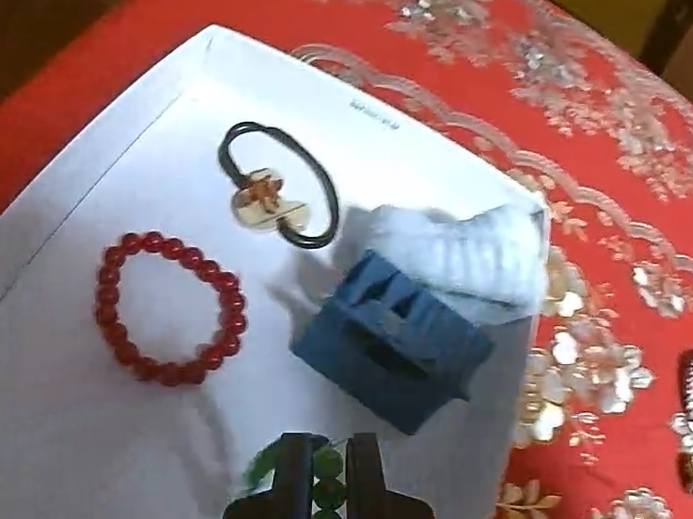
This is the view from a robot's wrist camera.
If someone blew on the white box at 4,461 from the side facing the middle of the photo, which way would it drift in the image, right or left? Answer in JSON.
Answer:
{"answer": "left"}
If the picture stays fixed, which way must the frame move to put the white box at 4,461 in the centre, right or left? Answer in JSON.
Answer:
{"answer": "left"}
